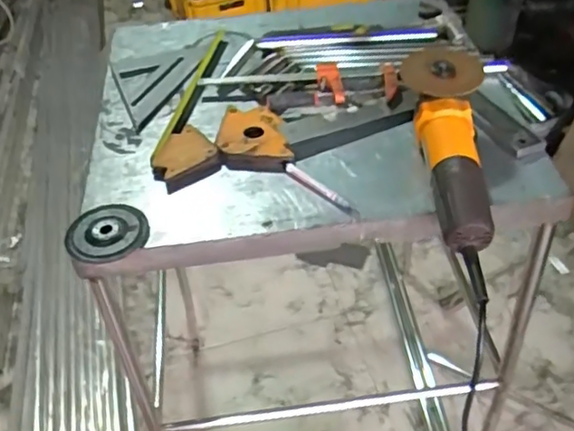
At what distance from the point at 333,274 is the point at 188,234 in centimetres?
101.6

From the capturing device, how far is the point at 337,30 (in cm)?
94.8

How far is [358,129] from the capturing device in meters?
0.80

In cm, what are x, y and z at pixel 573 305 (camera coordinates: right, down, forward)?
(74.3, 23.4, 153.5)

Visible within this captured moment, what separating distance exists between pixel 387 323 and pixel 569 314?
0.47 m

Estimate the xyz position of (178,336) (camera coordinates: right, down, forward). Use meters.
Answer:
(-0.282, 0.315, 1.544)

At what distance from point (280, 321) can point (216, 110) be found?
84.7 cm

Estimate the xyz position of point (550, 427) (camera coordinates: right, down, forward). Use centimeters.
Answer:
(58.7, 47.2, 131.7)

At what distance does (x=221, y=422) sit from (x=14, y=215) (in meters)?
1.23

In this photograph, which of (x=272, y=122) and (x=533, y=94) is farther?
(x=533, y=94)

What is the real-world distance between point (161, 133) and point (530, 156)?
0.49 meters

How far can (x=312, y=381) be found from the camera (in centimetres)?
143.9

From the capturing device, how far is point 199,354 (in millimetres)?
1522

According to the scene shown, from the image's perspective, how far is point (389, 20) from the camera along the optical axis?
39.42 inches

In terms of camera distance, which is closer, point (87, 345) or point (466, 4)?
point (87, 345)

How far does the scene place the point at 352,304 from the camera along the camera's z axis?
1590 millimetres

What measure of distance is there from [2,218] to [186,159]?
137.2cm

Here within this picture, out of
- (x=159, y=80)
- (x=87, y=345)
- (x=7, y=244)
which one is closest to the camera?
(x=159, y=80)

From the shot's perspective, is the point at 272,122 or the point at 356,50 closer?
the point at 272,122

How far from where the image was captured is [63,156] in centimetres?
200.7

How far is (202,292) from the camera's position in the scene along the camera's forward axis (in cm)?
166.0

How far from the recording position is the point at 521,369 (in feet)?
4.63

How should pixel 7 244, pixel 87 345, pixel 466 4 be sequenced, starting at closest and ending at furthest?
pixel 87 345
pixel 7 244
pixel 466 4
